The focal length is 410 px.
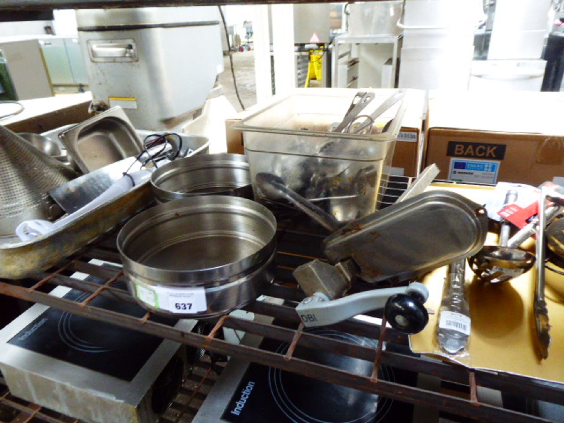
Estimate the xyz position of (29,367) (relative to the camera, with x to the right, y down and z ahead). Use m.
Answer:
(-0.41, 0.25, 0.67)

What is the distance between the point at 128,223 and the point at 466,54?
1.88m

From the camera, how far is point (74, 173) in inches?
28.9

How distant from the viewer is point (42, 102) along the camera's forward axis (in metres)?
1.31

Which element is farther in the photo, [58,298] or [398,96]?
[398,96]

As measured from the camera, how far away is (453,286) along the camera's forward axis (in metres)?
0.50

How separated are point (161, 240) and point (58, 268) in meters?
0.16

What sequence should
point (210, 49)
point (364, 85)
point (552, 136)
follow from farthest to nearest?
point (364, 85)
point (210, 49)
point (552, 136)

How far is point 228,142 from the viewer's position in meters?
1.08

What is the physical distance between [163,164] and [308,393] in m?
0.51

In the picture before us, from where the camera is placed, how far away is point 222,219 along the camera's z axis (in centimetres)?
61

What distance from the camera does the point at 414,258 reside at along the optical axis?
48 cm

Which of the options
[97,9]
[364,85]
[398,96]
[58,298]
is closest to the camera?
[58,298]

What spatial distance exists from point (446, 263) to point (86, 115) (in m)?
1.25

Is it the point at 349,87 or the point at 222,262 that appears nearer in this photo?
the point at 222,262

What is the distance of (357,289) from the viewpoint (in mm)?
522

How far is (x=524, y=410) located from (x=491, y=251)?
29 cm

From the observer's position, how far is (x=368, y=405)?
2.00 ft

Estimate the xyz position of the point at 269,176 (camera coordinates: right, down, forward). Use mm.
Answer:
(-18, -52, 617)

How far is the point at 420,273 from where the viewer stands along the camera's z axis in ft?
1.64

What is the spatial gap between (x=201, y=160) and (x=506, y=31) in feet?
6.08

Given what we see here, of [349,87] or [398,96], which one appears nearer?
[398,96]

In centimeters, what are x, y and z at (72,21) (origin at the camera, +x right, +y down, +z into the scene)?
(-168, -153, 328)
